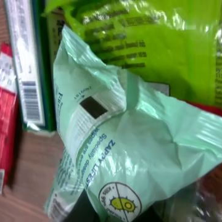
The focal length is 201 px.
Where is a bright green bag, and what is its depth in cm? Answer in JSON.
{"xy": [179, 55], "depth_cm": 8.0}
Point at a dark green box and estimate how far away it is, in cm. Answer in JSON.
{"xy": [31, 68], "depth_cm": 11.0}
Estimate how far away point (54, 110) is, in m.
0.118
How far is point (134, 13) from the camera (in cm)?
8.1
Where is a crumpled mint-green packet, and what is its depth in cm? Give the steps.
Position in the image: (123, 135)
Edge pixels: (87, 194), (149, 85)
Apparent size = √((149 - 87)² + (194 - 85)²) = 125 px
Physical size ≈ 4.4 cm
Depth = focal length · physical size / apparent size = 201 · 4.4 / 125 = 7.1 cm
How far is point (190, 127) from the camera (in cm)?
6.8
